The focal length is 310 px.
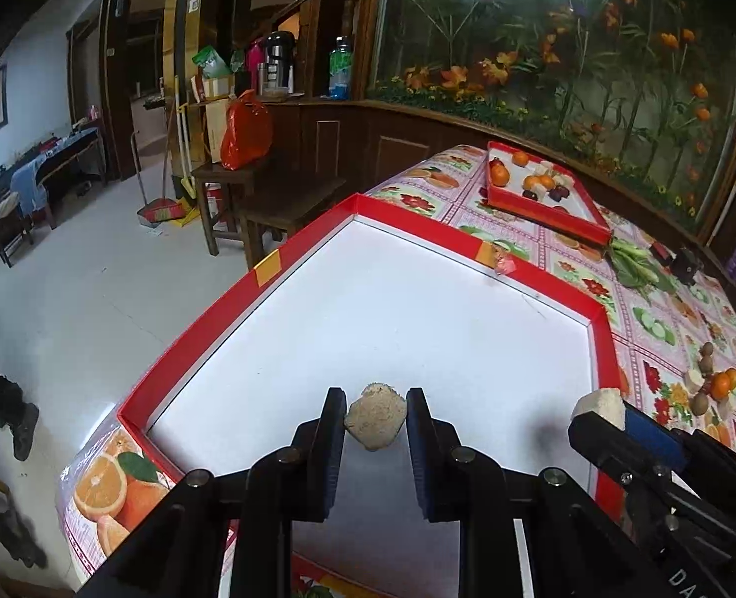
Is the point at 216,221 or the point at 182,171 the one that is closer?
the point at 216,221

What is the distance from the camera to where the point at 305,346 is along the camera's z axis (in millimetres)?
184

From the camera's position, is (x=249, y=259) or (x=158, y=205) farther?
(x=158, y=205)

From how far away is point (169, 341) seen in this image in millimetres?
1074

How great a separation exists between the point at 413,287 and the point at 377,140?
1.250 meters

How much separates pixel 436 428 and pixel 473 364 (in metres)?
0.110

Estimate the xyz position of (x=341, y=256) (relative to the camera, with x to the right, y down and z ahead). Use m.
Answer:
(-0.022, -0.035, 0.251)

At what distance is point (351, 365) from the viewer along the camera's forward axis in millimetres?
179

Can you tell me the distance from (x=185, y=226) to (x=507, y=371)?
2.008 meters

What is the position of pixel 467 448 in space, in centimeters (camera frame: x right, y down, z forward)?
(2.8, 4.2, 7.7)

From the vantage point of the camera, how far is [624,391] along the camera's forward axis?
0.187 m

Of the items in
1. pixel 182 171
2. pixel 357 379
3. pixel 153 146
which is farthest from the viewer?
pixel 153 146

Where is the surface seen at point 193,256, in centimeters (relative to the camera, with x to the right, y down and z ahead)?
(-94.2, -24.2, 145.9)

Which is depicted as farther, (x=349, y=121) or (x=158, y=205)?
(x=158, y=205)

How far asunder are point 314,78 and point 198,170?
68.0cm

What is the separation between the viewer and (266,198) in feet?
3.471

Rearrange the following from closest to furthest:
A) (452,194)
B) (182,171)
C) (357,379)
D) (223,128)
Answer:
1. (357,379)
2. (452,194)
3. (223,128)
4. (182,171)

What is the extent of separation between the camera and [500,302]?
23.9 centimetres

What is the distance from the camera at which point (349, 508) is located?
0.119 meters

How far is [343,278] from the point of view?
0.232 meters

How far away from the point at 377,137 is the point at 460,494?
1422 mm

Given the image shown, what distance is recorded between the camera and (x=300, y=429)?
9.4 cm

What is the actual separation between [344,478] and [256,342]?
0.097m
